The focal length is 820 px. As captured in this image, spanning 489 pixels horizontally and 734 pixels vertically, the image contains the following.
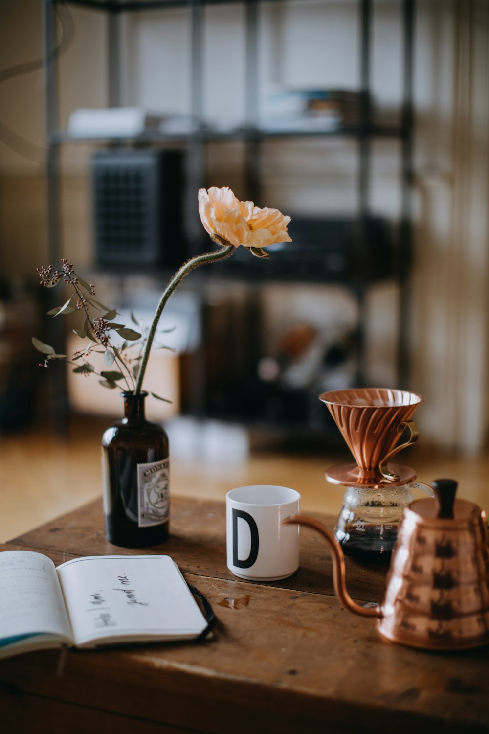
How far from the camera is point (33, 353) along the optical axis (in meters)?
3.60

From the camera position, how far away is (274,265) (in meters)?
2.98

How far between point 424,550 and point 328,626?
0.16 metres

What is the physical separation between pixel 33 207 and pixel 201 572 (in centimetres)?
314

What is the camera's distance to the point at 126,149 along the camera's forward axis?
3607mm

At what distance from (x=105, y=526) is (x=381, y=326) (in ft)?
7.20

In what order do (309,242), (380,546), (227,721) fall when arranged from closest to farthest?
(227,721), (380,546), (309,242)

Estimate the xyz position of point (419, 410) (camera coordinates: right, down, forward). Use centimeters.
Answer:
(69, 17, 323)

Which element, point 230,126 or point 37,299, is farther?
point 37,299

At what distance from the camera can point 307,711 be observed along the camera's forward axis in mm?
812

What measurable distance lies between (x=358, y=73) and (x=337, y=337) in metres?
1.03

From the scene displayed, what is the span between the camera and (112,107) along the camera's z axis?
11.9ft

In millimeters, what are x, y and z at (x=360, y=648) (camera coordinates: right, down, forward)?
(126, 305, 896)

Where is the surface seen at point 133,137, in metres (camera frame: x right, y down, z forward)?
(-0.41, -0.86, 3.08)

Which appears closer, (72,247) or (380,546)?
(380,546)

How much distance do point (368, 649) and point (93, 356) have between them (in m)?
2.44

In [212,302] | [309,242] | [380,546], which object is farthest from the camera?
[212,302]

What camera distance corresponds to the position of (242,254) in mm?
3051

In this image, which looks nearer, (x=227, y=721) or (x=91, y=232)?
(x=227, y=721)

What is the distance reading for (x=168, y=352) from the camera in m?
3.15

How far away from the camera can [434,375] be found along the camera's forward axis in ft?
10.5

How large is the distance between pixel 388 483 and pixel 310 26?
262 centimetres

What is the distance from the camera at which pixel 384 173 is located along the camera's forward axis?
10.5 ft
